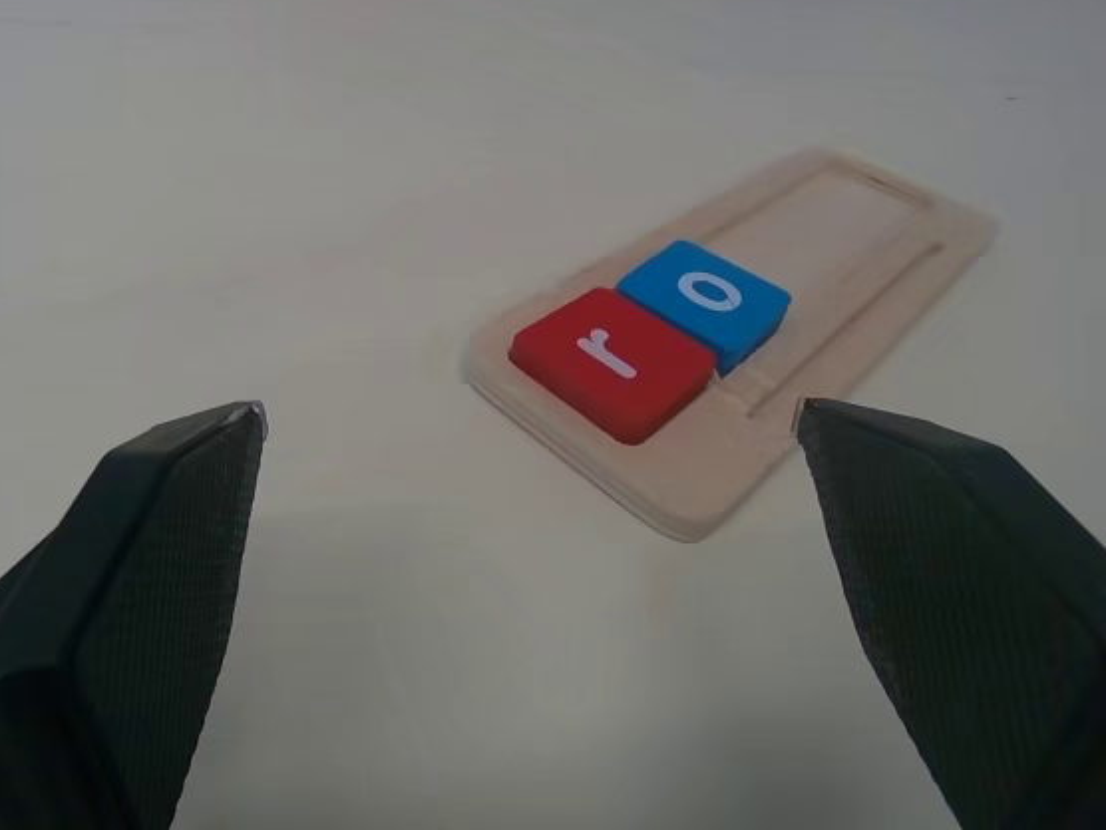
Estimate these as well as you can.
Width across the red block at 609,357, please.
0.034 m
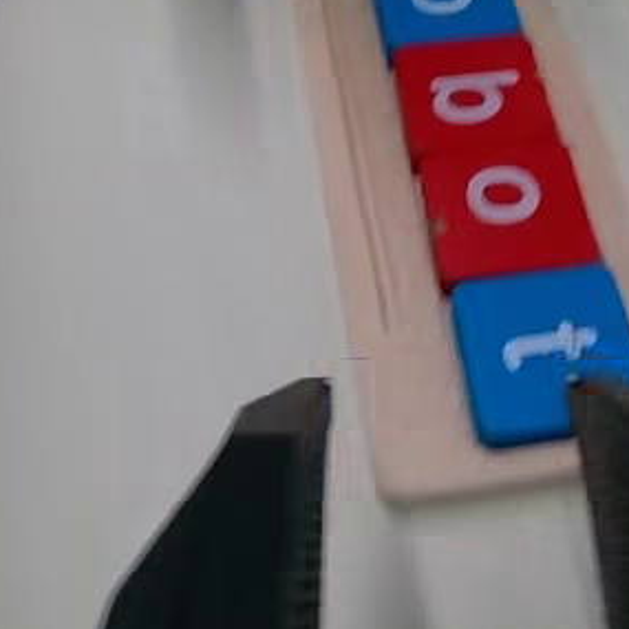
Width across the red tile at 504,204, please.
0.029 m
